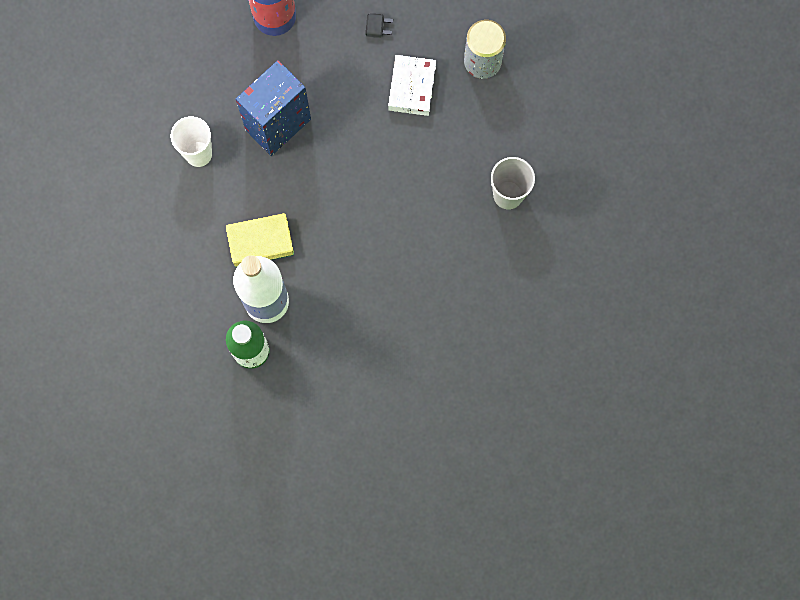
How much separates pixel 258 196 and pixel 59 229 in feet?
1.13

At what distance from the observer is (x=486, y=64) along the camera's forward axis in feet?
8.98

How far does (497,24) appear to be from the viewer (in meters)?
2.71

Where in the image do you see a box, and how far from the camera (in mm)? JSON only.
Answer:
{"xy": [412, 85], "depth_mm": 2783}

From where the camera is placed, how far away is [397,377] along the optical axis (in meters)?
2.72

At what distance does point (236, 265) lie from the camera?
2739 mm

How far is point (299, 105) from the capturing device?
2.68m

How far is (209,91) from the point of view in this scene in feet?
9.22

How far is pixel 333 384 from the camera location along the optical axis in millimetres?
2717

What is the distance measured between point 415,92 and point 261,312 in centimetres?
47.7

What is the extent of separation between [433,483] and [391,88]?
680mm

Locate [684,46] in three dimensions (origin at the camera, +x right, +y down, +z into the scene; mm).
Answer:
(498, -444, 2827)

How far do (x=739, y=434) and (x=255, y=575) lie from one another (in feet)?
2.75

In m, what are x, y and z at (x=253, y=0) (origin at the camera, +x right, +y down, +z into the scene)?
(-0.243, -0.498, 2.685)

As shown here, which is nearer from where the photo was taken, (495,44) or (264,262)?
(264,262)

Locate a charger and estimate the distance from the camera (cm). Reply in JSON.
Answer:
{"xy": [376, 25], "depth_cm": 281.4}

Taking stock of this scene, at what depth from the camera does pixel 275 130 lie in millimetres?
2685
